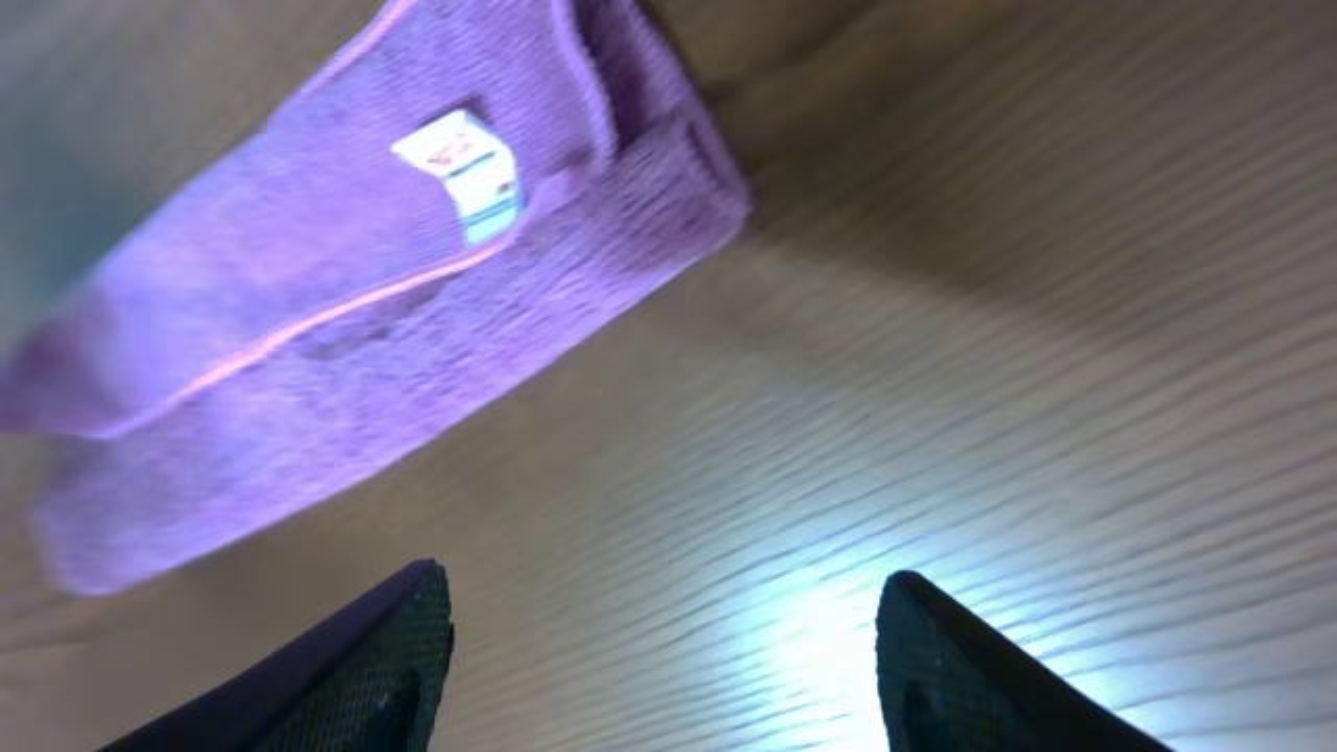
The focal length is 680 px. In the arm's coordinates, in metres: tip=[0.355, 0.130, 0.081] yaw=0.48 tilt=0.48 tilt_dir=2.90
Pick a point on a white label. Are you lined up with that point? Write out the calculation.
White label: pixel (452, 147)
Where the gripper would land: (790, 467)
Error right in the picture ≈ -0.089 m
Error up in the picture ≈ 0.085 m
Picture right, in the arm's axes = (cos(yaw), sin(yaw)) = (cos(0.48), sin(0.48)) = (0.887, 0.462)
Picture up, in the arm's axes = (-sin(yaw), cos(yaw)) = (-0.462, 0.887)
Move = error right × picture right + error up × picture up = -0.089 × (0.887, 0.462) + 0.085 × (-0.462, 0.887) = (-0.118, 0.034) m
New position = tip + move = (0.355, 0.130) + (-0.118, 0.034) = (0.237, 0.164) m
Distance to move = √((-0.118)² + 0.034²) = 0.123 m
Lined up (within 0.02 m)? 0.123 ≥ 0.02, so no
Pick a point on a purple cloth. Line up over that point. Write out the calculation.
Purple cloth: pixel (308, 222)
Where the gripper would land: (790, 467)
Error right in the picture ≈ -0.144 m
Error up in the picture ≈ 0.067 m
Picture right, in the arm's axes = (cos(yaw), sin(yaw)) = (cos(0.48), sin(0.48)) = (0.887, 0.462)
Picture up, in the arm's axes = (-sin(yaw), cos(yaw)) = (-0.462, 0.887)
Move = error right × picture right + error up × picture up = -0.144 × (0.887, 0.462) + 0.067 × (-0.462, 0.887) = (-0.159, -0.007) m
New position = tip + move = (0.355, 0.130) + (-0.159, -0.007) = (0.196, 0.123) m
Distance to move = √((-0.159)² + (-0.007)²) = 0.159 m
Lined up already (within 0.02 m)? 0.159 ≥ 0.02, so no
